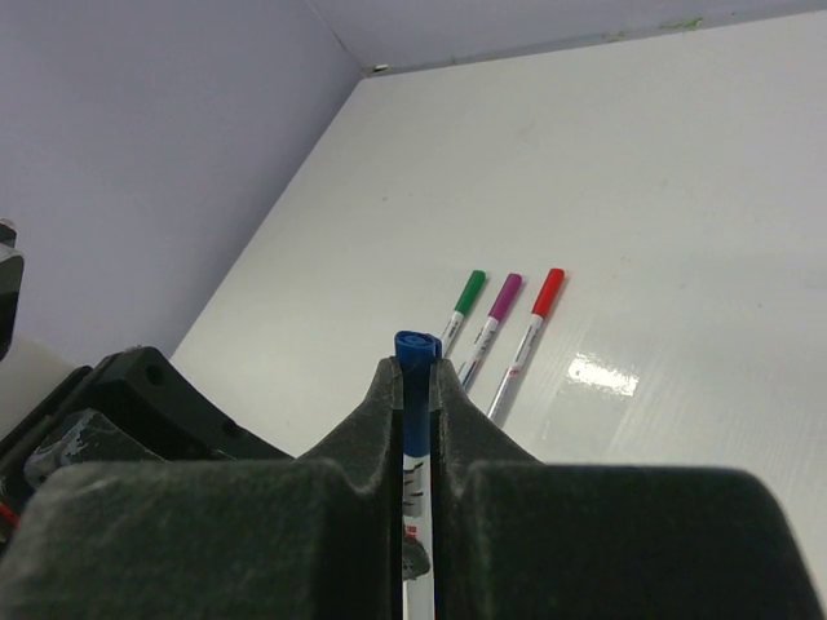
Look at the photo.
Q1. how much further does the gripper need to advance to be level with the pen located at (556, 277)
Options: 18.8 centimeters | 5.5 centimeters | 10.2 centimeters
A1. 18.8 centimeters

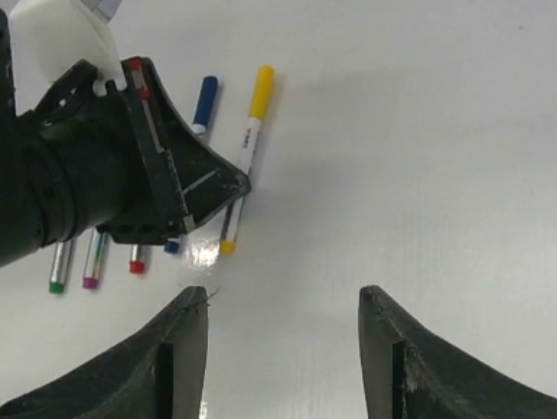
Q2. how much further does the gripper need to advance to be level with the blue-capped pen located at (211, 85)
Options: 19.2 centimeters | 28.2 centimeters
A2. 28.2 centimeters

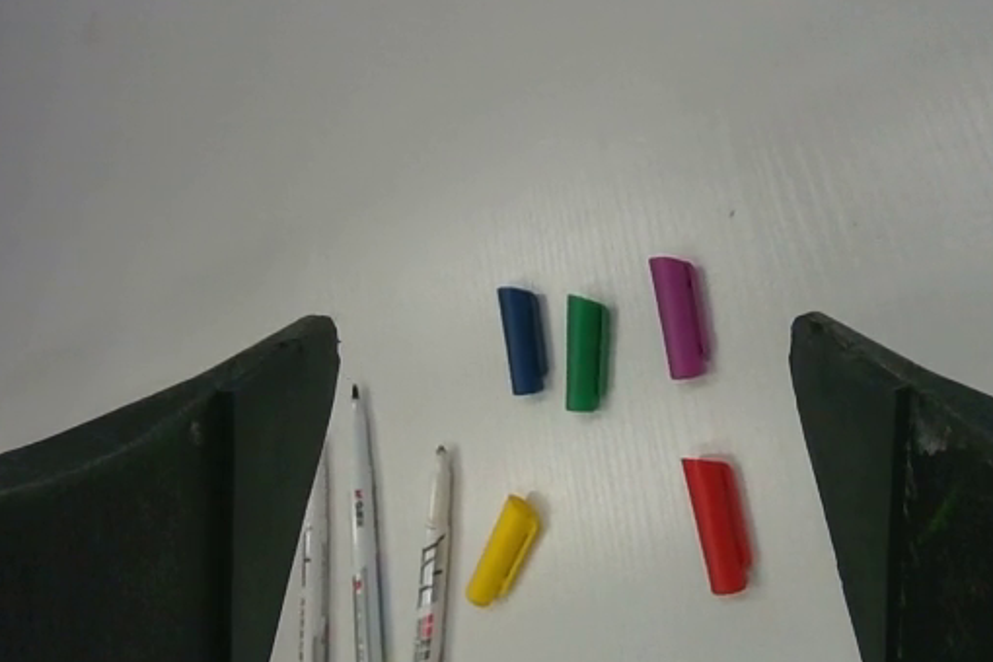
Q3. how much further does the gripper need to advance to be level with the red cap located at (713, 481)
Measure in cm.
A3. 1.2 centimeters.

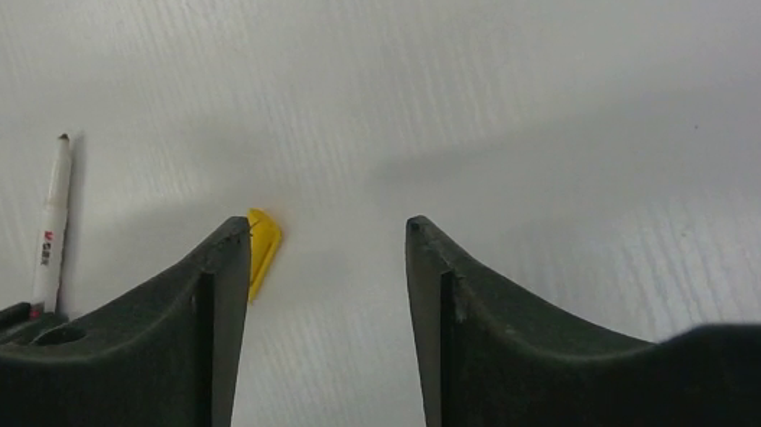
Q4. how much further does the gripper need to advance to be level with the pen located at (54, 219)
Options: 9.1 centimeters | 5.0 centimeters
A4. 5.0 centimeters

